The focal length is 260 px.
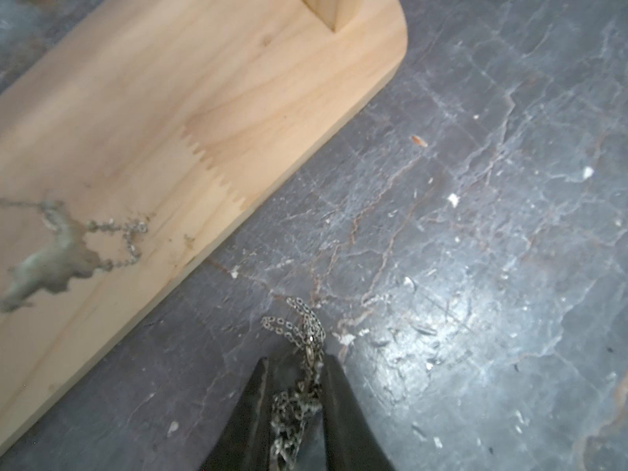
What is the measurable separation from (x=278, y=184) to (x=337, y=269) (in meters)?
0.037

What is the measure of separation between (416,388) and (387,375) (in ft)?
0.037

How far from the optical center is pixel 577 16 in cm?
11.1

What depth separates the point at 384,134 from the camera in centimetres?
10.4

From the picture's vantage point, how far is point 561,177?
10.8cm

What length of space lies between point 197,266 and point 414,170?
0.297 ft

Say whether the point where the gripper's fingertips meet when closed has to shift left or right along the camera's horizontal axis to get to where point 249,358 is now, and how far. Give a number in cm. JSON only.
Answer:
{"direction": "left", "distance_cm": 1.7}

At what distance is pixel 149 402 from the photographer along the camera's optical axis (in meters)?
0.095

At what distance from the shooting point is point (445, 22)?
10.7 centimetres

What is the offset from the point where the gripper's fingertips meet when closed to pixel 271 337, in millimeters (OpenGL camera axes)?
(-9, 12, -2)

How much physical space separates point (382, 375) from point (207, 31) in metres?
0.133

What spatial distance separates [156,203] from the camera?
88 millimetres

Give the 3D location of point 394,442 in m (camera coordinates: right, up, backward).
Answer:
(0.029, -0.071, -0.100)

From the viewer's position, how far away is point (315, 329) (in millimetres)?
100

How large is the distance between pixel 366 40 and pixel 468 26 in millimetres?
47

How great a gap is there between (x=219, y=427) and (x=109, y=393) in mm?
43

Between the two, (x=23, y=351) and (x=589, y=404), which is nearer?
(x=23, y=351)

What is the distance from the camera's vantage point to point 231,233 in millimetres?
100

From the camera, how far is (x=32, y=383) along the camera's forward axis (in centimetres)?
8.4

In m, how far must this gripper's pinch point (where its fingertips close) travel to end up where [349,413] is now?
0.029

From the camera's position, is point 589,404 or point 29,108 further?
point 589,404

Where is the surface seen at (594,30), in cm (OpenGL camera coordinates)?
(11.1, 7.7, -11.1)

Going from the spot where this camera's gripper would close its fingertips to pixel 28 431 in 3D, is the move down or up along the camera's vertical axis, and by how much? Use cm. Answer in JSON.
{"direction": "down", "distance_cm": 2.0}

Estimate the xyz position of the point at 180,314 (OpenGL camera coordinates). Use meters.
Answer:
(-0.051, -0.028, -0.097)
